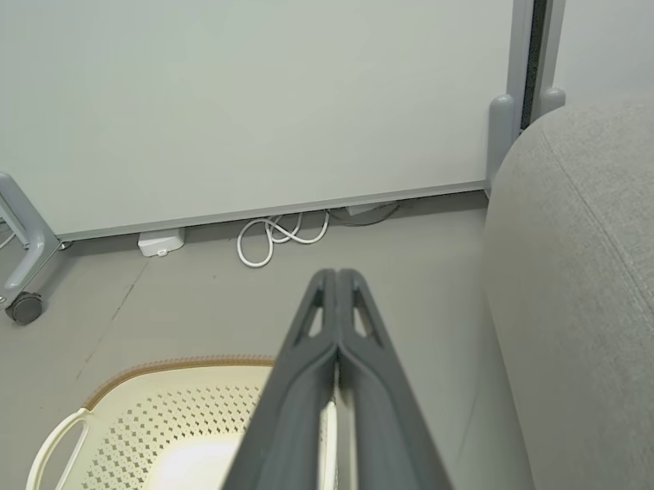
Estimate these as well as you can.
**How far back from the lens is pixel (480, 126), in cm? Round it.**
The range from the camera to pixel (480, 126) is 72 cm.

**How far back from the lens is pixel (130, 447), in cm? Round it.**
The range from the camera to pixel (130, 447) is 51 cm.

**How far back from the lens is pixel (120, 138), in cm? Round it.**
The range from the camera to pixel (120, 138) is 77 cm.

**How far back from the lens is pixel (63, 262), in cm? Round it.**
The range from the camera to pixel (63, 262) is 98 cm.

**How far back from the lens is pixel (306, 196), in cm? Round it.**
The range from the camera to pixel (306, 196) is 83 cm.

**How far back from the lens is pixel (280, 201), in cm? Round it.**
The range from the camera to pixel (280, 201) is 84 cm.

